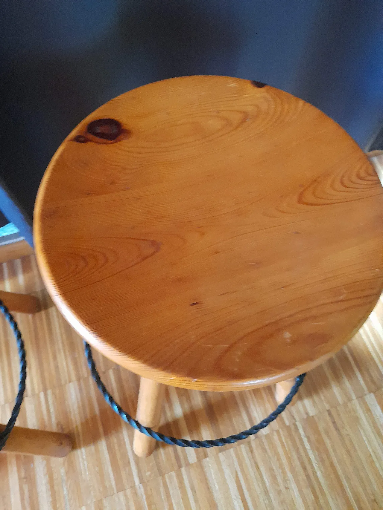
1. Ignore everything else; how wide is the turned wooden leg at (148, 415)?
approx. 35 millimetres
